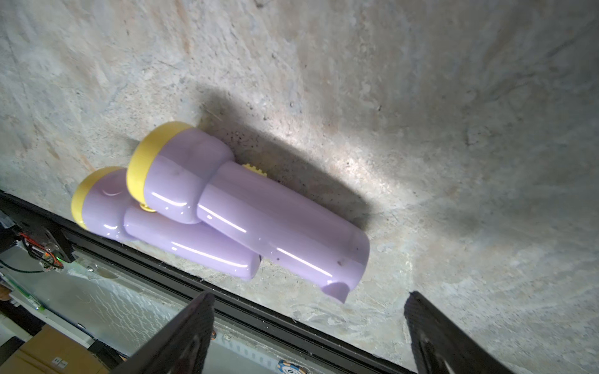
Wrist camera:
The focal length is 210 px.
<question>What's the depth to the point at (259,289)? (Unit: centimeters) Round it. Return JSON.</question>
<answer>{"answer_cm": 19}</answer>
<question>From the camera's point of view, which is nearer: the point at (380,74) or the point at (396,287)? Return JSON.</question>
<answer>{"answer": "point at (380,74)"}</answer>
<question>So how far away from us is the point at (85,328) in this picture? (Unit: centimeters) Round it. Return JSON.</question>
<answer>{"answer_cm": 52}</answer>
